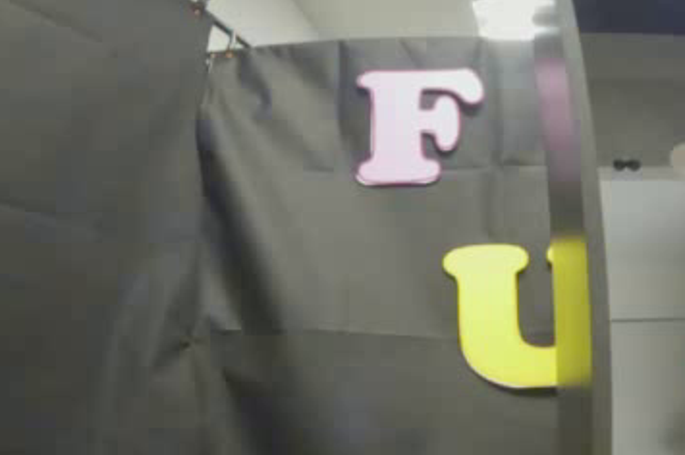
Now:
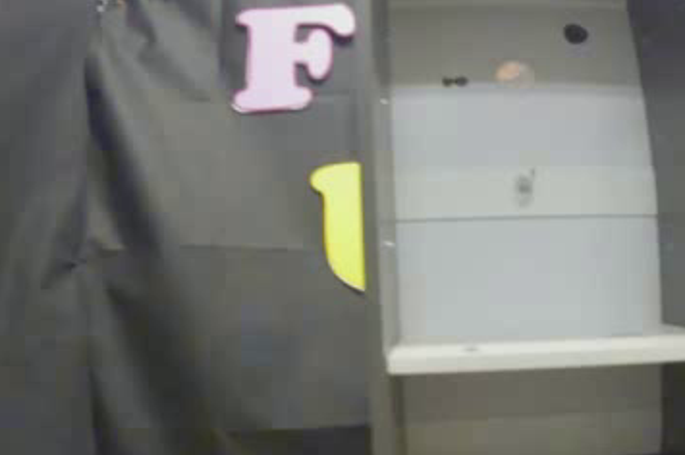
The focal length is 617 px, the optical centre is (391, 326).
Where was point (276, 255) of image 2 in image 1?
[408, 343]
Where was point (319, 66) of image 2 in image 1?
[447, 137]
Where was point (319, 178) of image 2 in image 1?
[453, 261]
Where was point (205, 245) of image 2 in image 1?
[332, 330]
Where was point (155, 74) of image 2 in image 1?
[272, 138]
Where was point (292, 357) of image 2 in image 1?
[426, 452]
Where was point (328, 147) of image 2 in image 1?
[462, 227]
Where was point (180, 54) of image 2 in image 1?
[298, 118]
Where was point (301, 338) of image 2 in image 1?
[434, 433]
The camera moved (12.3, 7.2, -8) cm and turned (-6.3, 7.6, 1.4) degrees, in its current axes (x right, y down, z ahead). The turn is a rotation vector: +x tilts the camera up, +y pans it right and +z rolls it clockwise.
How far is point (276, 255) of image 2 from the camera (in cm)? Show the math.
Same point in image 1: (408, 343)
Lens distortion: too large to triangulate
Estimated depth ~ 128.6 cm
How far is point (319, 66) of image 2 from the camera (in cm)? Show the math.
Same point in image 1: (447, 137)
Lens distortion: too large to triangulate
Estimated depth ~ 137.1 cm
